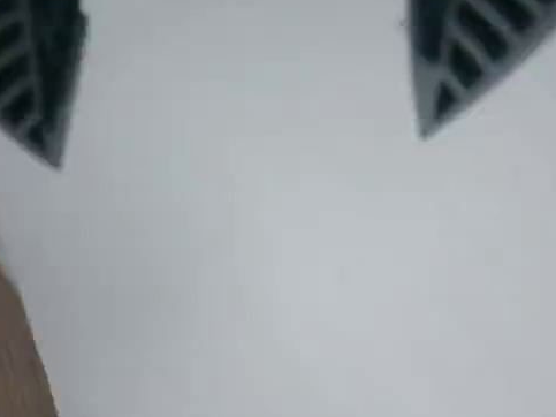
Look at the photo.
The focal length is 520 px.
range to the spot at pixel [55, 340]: 24.1 cm.
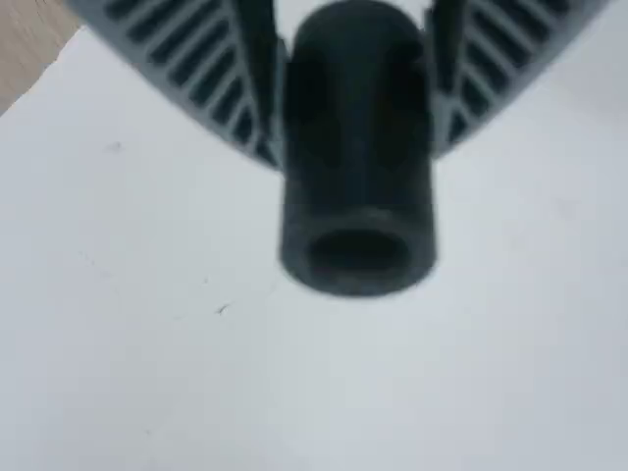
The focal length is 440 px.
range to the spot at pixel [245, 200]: 23.3 cm.
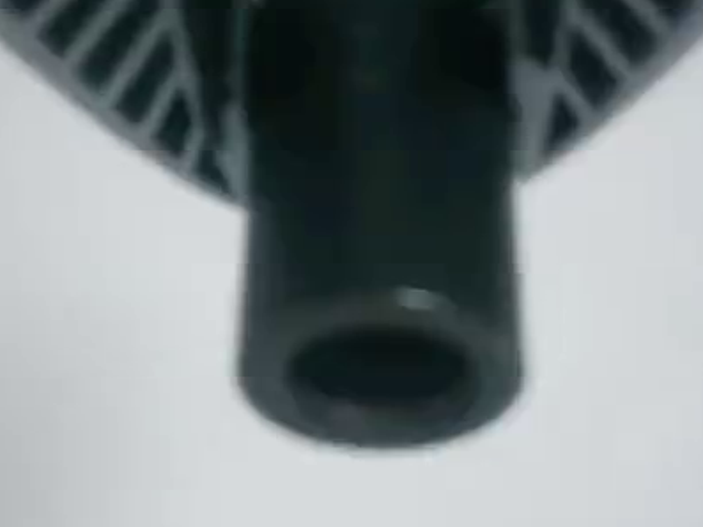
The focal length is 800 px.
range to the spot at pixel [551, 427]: 24.6 cm.
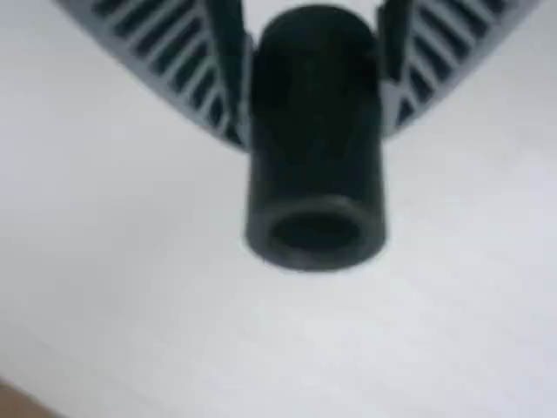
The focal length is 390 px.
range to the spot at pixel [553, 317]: 22.2 cm.
